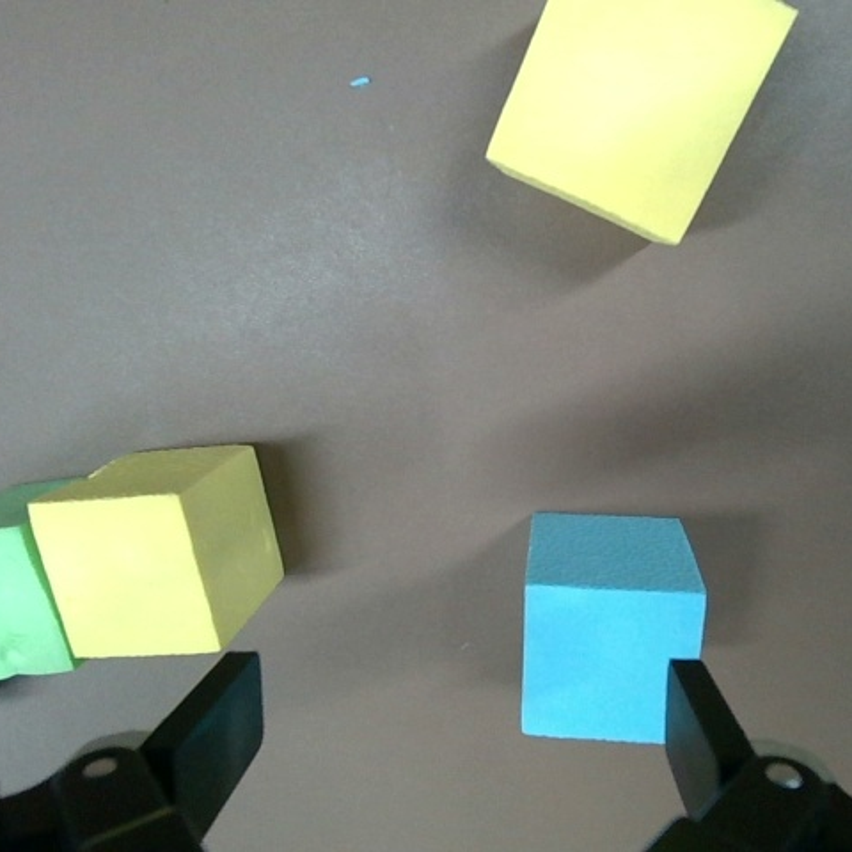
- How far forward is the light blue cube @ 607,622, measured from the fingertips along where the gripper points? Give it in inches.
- Approximately 2.6 inches.
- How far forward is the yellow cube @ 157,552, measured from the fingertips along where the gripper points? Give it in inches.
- Approximately 3.0 inches.
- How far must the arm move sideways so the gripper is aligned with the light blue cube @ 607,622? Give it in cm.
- Maybe 4.4 centimetres to the right.
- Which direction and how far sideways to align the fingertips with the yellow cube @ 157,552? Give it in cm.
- About 11.3 centimetres to the left, I think.
